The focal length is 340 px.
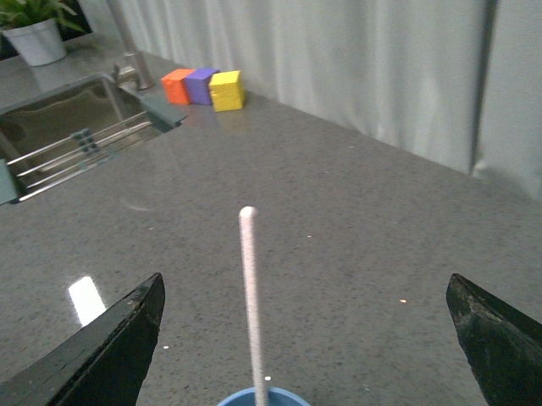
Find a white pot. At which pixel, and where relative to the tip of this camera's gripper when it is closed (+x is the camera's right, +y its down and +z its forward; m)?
(38, 43), offset (-0.879, -0.635, 1.149)

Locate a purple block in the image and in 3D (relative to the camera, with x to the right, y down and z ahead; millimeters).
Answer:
[201,85], at (-158, -275, 755)

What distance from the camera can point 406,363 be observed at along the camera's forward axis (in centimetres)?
29.4

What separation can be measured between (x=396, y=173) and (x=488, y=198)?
0.396ft

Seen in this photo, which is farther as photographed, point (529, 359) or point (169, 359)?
point (169, 359)

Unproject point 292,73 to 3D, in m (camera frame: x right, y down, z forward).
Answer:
(0.041, -0.262, 0.658)

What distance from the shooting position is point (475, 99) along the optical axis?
0.405 m

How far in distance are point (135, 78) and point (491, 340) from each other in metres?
1.009

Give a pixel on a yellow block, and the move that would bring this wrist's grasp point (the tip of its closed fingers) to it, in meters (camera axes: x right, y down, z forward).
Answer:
(227, 90), offset (-0.101, -0.271, 0.613)

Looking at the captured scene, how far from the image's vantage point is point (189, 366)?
32.1 cm

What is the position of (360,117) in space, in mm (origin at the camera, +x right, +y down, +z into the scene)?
(154, -156, 582)

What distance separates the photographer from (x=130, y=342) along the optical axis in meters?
0.079

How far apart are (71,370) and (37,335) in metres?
0.404

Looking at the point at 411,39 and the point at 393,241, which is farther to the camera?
the point at 411,39

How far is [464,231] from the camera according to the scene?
1.293 feet

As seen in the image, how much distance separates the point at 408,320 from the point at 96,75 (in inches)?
45.32

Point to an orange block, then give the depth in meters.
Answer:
(176, 85), 0.781 meters

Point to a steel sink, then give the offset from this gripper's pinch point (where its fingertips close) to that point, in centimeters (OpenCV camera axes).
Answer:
(59, 111), offset (-63.1, -30.5, 88.2)

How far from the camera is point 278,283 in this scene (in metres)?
0.379

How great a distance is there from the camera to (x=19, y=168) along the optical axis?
2.452 ft

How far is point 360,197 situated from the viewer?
467 mm

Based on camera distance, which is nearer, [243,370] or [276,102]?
[243,370]
